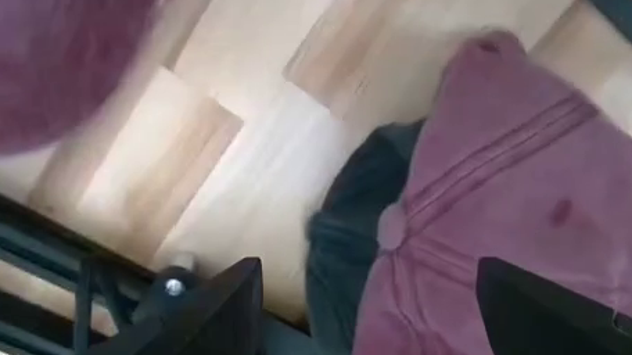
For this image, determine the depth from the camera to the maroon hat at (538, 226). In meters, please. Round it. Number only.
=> 0.15
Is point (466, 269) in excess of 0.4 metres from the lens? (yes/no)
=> no
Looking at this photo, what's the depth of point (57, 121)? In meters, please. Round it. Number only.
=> 0.20
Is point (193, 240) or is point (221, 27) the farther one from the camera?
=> point (193, 240)
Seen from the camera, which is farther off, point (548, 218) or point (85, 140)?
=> point (85, 140)
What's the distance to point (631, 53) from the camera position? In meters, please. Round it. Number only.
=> 0.23
